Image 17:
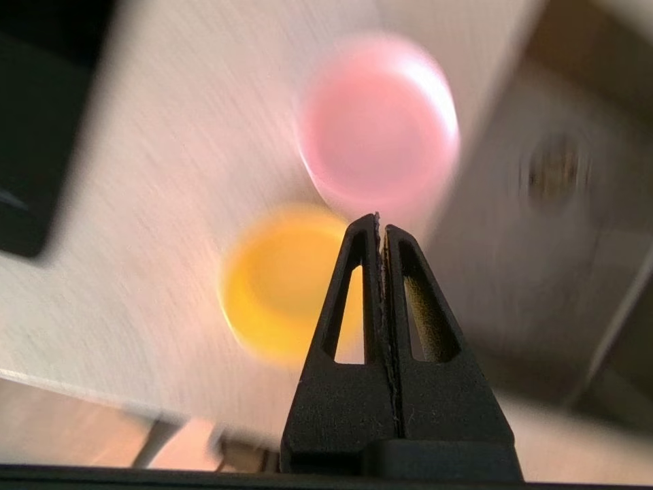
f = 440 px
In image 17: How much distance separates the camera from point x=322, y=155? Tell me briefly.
Somewhere near 0.377 meters.
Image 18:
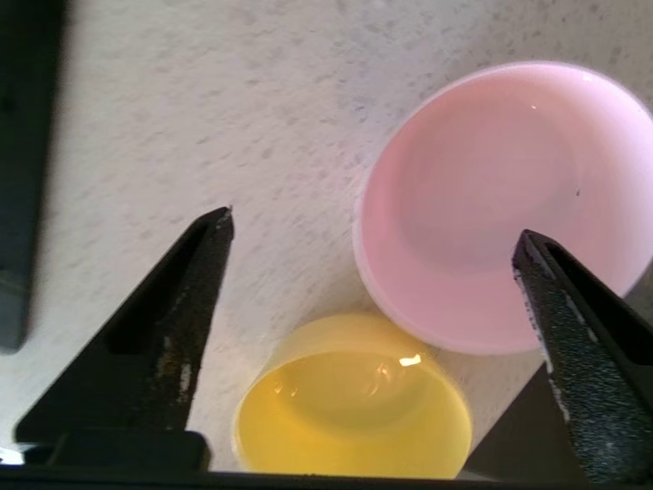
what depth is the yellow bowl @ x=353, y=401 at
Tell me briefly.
0.269 meters from the camera.
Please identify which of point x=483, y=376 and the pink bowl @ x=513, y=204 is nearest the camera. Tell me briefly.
The pink bowl @ x=513, y=204 sits closer.
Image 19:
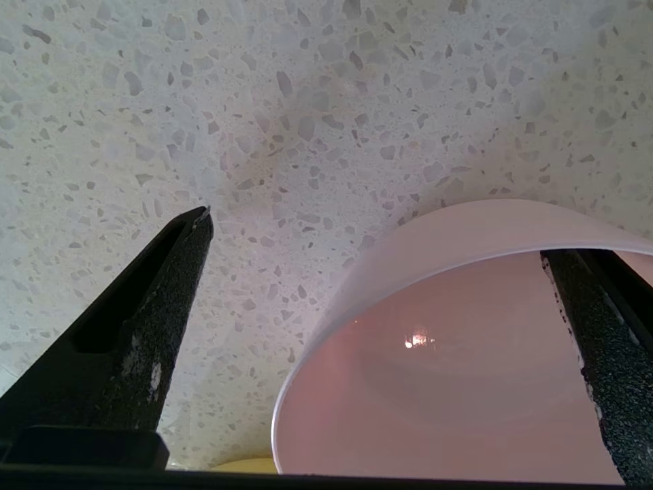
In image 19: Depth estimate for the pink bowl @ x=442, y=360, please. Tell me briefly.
Somewhere near 0.154 meters.
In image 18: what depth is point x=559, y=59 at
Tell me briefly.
Somewhere near 0.196 meters.
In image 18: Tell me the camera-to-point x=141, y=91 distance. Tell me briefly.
Point x=141, y=91 sits about 0.206 meters away.
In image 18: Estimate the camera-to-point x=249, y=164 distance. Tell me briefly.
Looks like 0.219 meters.
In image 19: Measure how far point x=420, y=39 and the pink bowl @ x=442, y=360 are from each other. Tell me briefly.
Just about 0.103 meters.
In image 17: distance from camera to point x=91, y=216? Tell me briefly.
Point x=91, y=216 sits about 0.352 meters away.
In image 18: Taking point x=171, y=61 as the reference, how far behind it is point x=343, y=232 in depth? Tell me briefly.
My estimate is 0.031 meters.
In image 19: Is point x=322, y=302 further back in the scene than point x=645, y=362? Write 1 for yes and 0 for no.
1
